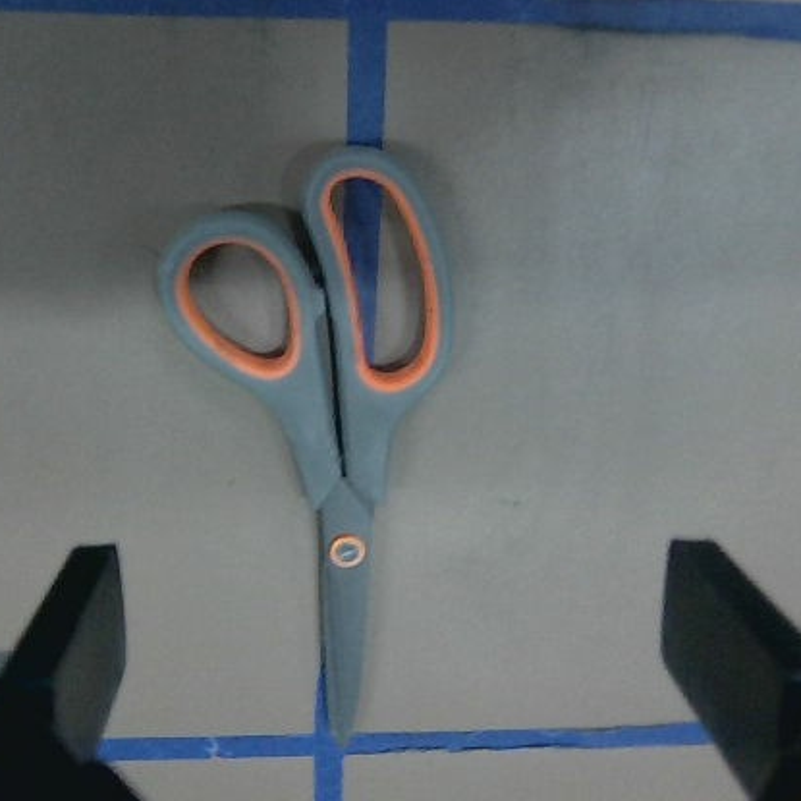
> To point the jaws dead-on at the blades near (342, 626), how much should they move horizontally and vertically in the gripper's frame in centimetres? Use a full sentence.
The planar move that aligns the end effector with the blades near (342, 626) is 1.0 centimeters to the left and 8.7 centimeters down.
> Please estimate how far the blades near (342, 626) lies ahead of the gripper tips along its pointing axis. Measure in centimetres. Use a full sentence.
The approach-axis offset between the TCP and the blades near (342, 626) is 12.8 centimeters.
